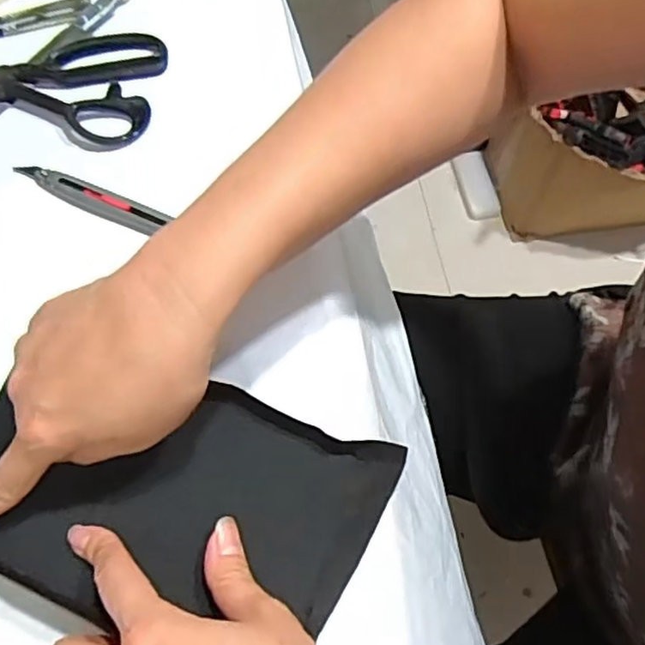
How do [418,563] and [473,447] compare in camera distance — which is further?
[473,447]

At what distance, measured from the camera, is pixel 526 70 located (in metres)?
0.324

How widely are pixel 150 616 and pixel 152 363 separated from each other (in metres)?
0.101

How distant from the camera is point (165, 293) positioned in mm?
278

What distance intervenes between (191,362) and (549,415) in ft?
1.007

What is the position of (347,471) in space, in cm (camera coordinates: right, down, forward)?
(1.4, 7.7, 33.8)

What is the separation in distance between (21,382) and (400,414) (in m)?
0.220

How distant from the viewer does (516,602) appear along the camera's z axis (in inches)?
39.17

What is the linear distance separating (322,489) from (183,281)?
13.3 centimetres

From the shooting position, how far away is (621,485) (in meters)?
0.266

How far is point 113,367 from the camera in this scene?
0.921 feet

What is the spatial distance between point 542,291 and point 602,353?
84.8 cm

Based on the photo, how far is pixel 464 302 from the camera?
535 mm

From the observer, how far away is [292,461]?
13.70 inches

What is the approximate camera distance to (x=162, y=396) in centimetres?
28.7

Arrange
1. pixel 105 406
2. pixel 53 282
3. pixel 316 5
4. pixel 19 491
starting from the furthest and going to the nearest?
pixel 316 5 → pixel 53 282 → pixel 19 491 → pixel 105 406

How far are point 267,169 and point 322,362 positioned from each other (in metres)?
0.150

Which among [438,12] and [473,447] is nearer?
[438,12]

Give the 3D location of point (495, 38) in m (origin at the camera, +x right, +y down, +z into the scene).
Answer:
(0.082, -0.134, 0.306)

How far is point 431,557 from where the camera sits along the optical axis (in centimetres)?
36.7

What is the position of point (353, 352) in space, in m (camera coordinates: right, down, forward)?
(0.021, 0.019, 0.410)

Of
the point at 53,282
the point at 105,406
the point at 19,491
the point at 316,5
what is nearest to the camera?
the point at 105,406
